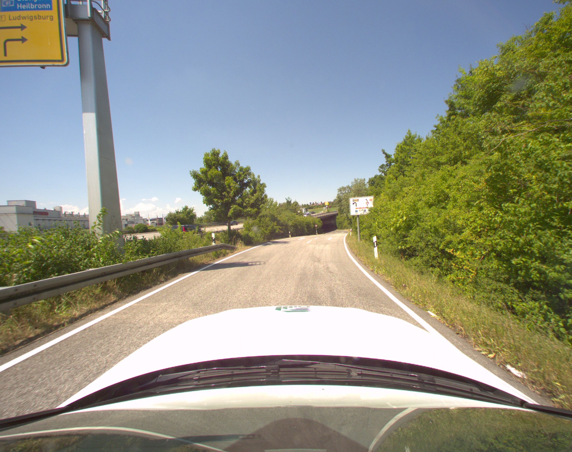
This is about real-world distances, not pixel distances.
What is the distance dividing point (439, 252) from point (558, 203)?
3.33 m

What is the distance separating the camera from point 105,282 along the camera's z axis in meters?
4.82

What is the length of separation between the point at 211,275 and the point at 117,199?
3474 millimetres

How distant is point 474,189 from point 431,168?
21.8ft

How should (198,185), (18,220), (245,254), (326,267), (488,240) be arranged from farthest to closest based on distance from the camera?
(18,220) > (198,185) > (245,254) > (326,267) > (488,240)

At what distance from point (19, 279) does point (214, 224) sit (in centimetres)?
7093

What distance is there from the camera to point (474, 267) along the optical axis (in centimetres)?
435

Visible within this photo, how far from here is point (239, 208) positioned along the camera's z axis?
15293 millimetres

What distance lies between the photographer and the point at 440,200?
25.1 feet

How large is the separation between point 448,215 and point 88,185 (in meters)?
9.33

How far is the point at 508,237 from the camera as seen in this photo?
3.46 metres

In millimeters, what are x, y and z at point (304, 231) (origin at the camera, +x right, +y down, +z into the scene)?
(2831, 1275, 42313)

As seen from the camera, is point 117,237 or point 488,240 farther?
point 117,237

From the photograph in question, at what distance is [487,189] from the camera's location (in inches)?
190

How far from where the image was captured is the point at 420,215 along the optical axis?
24.6ft

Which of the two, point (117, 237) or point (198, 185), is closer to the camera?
point (117, 237)

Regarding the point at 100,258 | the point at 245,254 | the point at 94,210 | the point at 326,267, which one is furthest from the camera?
the point at 245,254

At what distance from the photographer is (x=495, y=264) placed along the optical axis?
154 inches

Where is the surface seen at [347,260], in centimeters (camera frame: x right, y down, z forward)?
(247, 151, 919)

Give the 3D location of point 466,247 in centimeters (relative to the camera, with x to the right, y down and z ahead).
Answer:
(395, 50, 477)

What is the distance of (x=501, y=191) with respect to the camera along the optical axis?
14.8 feet

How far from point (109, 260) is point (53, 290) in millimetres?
1620

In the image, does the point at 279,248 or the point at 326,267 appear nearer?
the point at 326,267
